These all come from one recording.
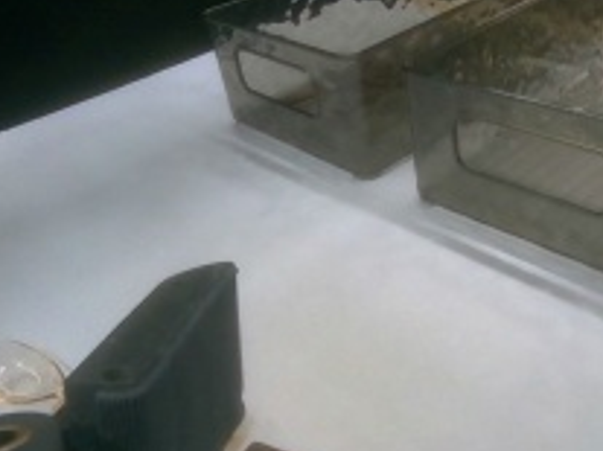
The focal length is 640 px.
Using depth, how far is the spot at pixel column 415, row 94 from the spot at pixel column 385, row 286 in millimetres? 94
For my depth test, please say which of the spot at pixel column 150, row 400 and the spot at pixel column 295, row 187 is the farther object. spot at pixel column 295, row 187
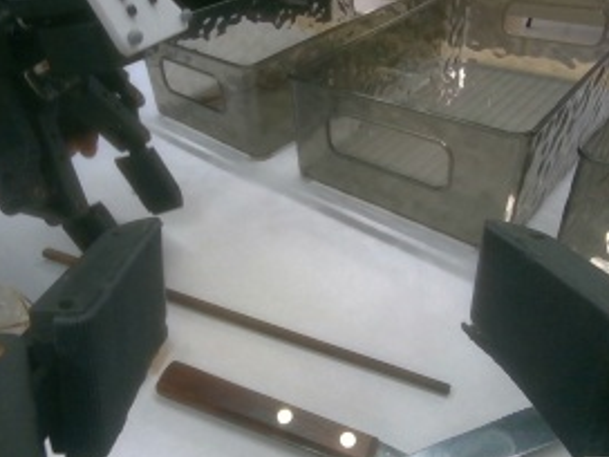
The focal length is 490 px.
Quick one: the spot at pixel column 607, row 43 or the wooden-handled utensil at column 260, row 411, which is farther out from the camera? spot at pixel column 607, row 43
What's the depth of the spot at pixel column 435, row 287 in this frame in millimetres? 263
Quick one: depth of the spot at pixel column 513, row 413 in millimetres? 196
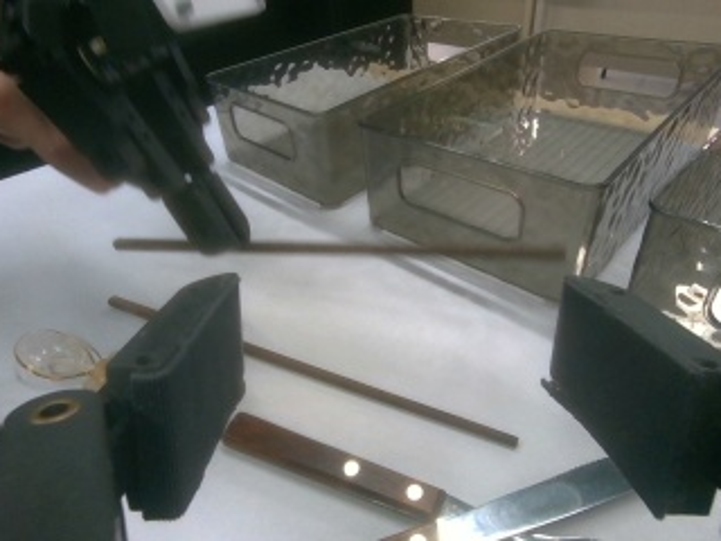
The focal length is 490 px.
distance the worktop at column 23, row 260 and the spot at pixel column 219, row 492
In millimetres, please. 265
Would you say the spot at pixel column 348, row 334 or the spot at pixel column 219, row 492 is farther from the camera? spot at pixel column 348, row 334
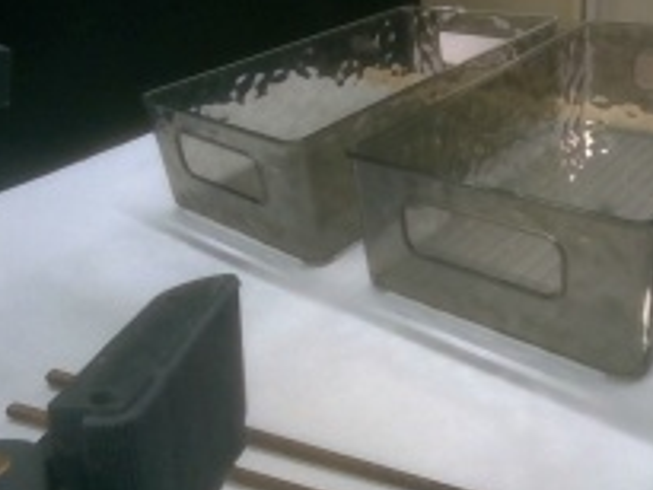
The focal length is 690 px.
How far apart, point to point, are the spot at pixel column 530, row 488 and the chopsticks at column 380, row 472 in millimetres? 55
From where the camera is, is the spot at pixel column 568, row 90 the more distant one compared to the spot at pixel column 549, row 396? Yes.
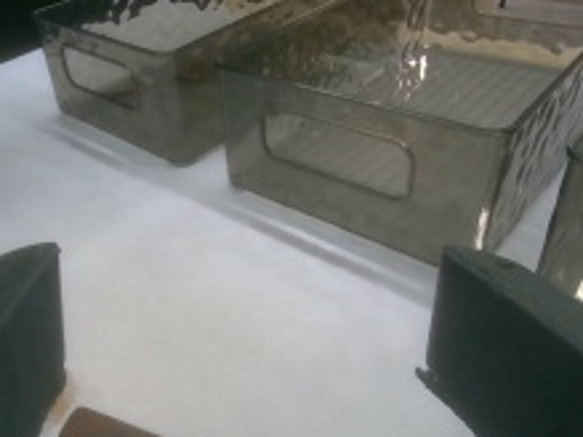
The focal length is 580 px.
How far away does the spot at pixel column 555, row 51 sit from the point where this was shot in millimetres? 465
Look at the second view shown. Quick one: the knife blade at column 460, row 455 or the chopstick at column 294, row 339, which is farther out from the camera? chopstick
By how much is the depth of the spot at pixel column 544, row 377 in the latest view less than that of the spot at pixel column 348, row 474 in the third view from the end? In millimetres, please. 115
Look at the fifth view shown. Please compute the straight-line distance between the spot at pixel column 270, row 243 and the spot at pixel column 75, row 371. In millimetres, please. 120
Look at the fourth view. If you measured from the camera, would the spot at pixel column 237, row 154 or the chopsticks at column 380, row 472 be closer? chopsticks at column 380, row 472
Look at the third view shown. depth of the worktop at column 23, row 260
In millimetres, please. 357
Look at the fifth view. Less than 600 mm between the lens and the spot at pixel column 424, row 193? Yes.
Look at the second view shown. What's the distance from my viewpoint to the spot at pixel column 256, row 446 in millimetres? 201
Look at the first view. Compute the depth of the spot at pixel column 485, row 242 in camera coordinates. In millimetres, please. 307
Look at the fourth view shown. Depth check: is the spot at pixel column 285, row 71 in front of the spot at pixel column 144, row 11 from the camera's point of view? Yes.
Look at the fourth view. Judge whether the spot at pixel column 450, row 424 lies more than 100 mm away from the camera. Yes.
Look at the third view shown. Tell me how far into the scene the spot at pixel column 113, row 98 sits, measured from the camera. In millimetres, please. 199
